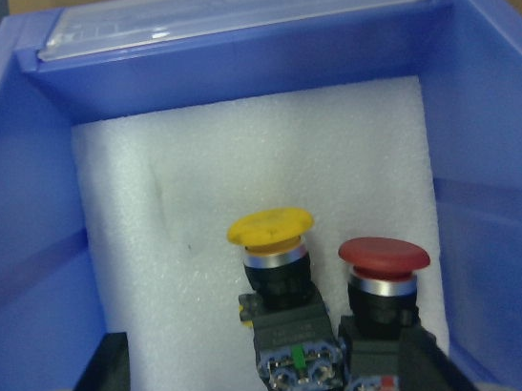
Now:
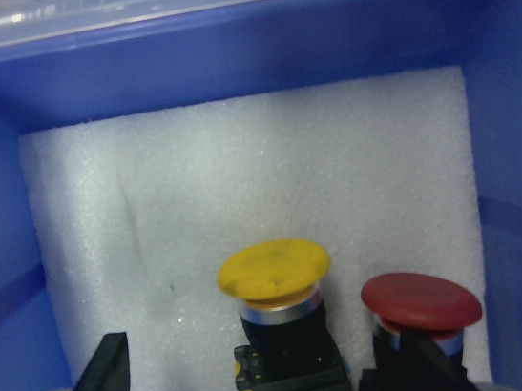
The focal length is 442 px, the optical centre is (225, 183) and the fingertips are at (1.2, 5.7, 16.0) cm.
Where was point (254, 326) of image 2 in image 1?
[255, 270]
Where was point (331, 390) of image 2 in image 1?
[314, 321]
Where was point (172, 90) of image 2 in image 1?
[194, 91]
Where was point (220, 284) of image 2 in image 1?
[229, 237]
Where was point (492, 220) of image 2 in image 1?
[444, 197]
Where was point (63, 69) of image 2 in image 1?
[116, 74]
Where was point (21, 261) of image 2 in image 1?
[68, 226]
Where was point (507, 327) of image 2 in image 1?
[458, 284]
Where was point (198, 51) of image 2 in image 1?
[216, 62]
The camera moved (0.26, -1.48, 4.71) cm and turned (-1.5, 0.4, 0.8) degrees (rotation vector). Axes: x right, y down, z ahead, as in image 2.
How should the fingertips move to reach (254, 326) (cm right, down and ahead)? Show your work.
In image 1: (255, 270)
Lens distortion: small
With the camera's turn undone = (255, 270) rotated by (1.5, -0.4, -0.8) degrees = (253, 258)
Disparity in y = 258 - 326 = -68 px
Pixels from centre = 258 - 183 = 75 px
Depth = (focal length * move down - pixels from centre * move ahead) / disparity = (442 * (-1.48) - 75 * 4.71) / (-68) = (-654.16 - 353.25) / (-68) = -1007.41 / (-68) = 14.8 cm
Right of the camera = (x - centre x) * depth / focal length = (254 - 225) * 14.8 / 442 = 1.0 cm
Down from the camera = (y - centre y) * depth / focal length = (326 - 183) * 14.8 / 442 = 4.8 cm
Offset = (right, down, depth) - fingertips = (1.0, 4.8, 14.8) - (1.2, 5.7, 16.0) = (-0.2, -0.9, -1.2) cm
Between the fingers? maybe
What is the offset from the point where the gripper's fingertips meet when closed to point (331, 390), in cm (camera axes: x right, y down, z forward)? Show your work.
In image 1: (314, 321)
Lens distortion: small
With the camera's turn undone = (314, 321) rotated by (1.5, -0.4, -0.8) degrees = (312, 307)
Disparity in y = 307 - 390 = -83 px
Pixels from centre = 307 - 183 = 124 px
Depth = (focal length * move down - pixels from centre * move ahead) / disparity = (442 * (-1.48) - 124 * 4.71) / (-83) = (-654.16 - 584.04) / (-83) = -1238.2 / (-83) = 14.9 cm
Right of the camera = (x - centre x) * depth / focal length = (331 - 225) * 14.9 / 442 = 3.6 cm
Down from the camera = (y - centre y) * depth / focal length = (390 - 183) * 14.9 / 442 = 7.0 cm
Offset = (right, down, depth) - fingertips = (3.6, 7.0, 14.9) - (1.2, 5.7, 16.0) = (2.4, 1.3, -1.1) cm
Between the fingers? maybe
